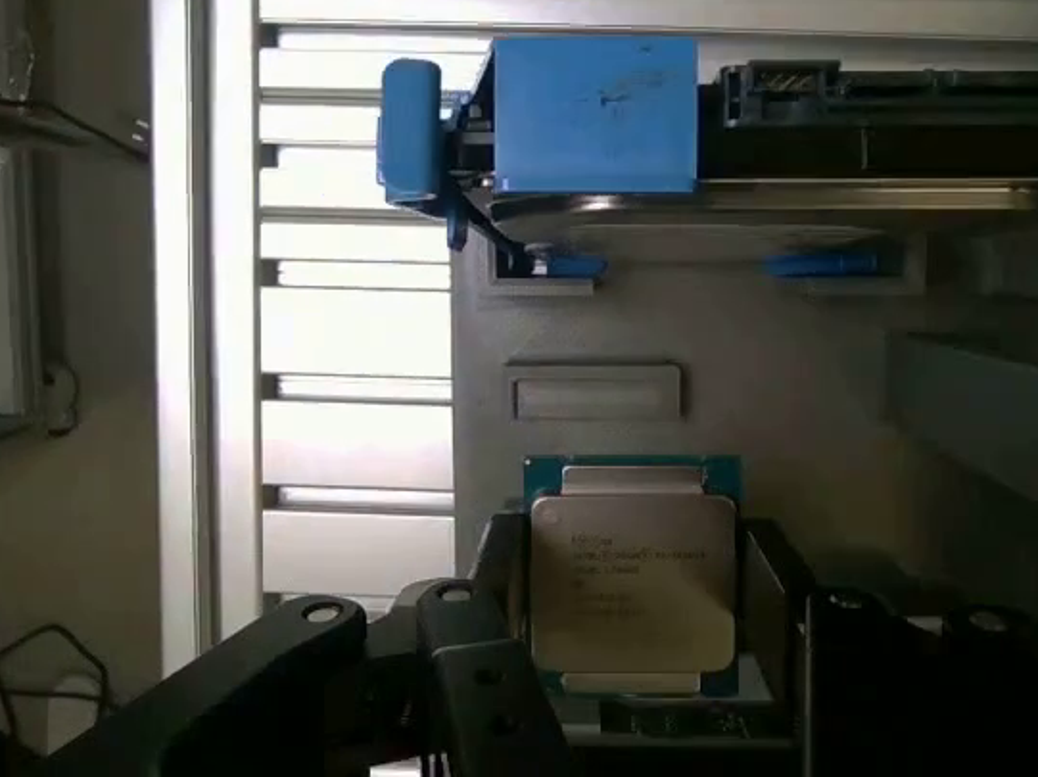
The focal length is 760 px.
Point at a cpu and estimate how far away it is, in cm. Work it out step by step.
Location: (632, 576)
Edge pixels: (633, 459), (633, 691)
Size in the image = 691 - 459 = 232 px
True size ≈ 4.4 cm
Distance = focal length * true size / size in the image = 760 * 4.4 / 232 = 14.4 cm
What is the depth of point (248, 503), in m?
0.27
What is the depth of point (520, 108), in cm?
9.6
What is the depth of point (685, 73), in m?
0.10
